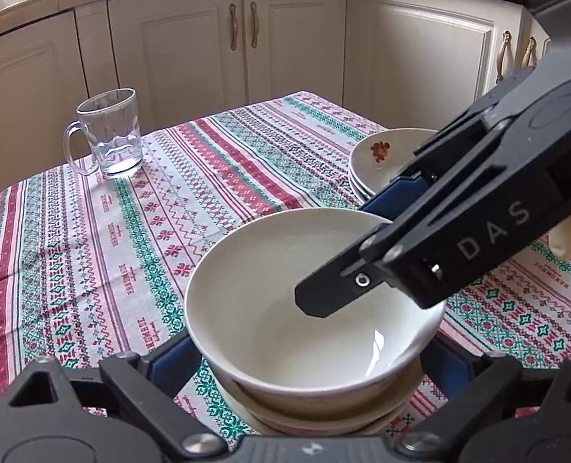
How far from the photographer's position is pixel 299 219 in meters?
0.196

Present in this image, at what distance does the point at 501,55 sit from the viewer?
2.272 ft

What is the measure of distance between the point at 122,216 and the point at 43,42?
2.340ft

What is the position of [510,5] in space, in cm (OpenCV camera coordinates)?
(49.3, -51.9, 61.7)

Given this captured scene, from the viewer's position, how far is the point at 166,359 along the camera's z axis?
11.5 centimetres

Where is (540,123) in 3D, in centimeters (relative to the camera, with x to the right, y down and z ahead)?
(6.9, -3.0, 8.2)

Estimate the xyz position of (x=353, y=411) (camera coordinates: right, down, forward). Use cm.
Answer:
(2.3, 6.4, 12.2)

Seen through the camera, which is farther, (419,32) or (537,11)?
(419,32)

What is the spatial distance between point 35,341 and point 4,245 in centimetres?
18.0

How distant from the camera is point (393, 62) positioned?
1.028 meters

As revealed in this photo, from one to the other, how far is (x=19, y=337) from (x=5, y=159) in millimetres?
813

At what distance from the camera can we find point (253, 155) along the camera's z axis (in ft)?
1.535

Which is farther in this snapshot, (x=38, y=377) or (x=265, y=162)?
(x=265, y=162)

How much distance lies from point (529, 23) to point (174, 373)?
0.918 meters

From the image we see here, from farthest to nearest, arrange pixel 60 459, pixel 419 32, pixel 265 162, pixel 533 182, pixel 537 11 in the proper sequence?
pixel 419 32 > pixel 265 162 > pixel 537 11 > pixel 533 182 > pixel 60 459

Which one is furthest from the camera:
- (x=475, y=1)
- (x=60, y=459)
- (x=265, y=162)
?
(x=475, y=1)

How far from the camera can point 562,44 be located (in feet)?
0.357

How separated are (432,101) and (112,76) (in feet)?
2.886

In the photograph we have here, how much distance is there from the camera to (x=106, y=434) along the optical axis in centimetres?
5.6

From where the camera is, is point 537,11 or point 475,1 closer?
point 537,11

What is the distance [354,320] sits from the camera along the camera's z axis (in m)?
0.178

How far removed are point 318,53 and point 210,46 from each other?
377 mm

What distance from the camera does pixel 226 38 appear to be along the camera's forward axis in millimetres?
976
